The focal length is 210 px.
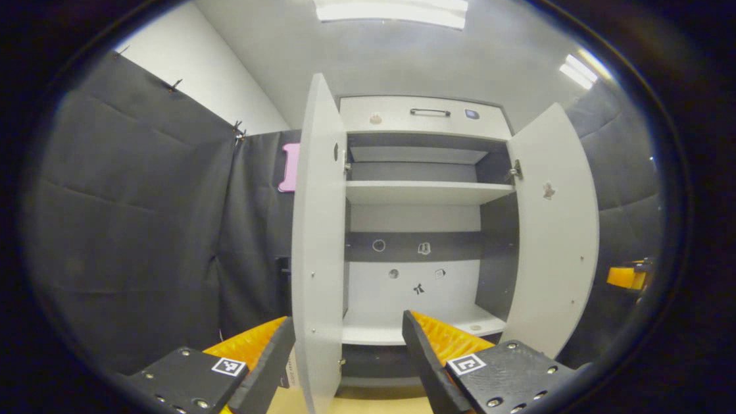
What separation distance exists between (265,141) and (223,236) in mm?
525

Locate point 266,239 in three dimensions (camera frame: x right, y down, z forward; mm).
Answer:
(-397, 143, 749)

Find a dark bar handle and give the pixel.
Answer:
[431, 113]

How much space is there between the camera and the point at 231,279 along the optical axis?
0.706 metres

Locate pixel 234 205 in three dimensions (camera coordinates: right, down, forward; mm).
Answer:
(-566, -15, 766)

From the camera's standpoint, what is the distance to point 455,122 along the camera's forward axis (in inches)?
15.97

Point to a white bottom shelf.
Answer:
(385, 333)

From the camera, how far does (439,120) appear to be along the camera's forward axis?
1.331ft

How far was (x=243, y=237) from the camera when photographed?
744mm

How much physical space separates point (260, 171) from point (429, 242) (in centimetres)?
73.8

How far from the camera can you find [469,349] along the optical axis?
0.075 m

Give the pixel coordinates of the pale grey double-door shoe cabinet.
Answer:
(417, 238)

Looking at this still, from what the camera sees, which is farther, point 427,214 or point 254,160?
point 254,160

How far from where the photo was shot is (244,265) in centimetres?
72.2

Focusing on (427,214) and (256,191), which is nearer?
(427,214)

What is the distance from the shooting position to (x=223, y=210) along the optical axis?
2.500 feet

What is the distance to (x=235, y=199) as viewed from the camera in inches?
30.35

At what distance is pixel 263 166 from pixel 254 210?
222mm

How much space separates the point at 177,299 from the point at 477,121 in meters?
1.150
